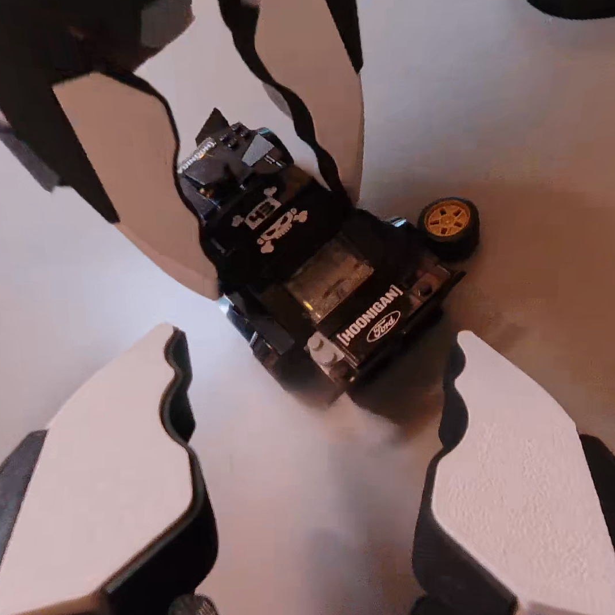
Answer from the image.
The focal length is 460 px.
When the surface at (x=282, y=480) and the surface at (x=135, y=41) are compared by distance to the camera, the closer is the surface at (x=135, y=41).
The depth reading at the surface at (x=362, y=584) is 145 millimeters.
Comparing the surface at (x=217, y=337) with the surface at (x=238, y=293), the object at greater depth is the surface at (x=217, y=337).
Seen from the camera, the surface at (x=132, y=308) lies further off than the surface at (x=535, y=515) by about 180 millimeters.
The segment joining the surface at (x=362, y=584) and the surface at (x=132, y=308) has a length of 177 millimeters.
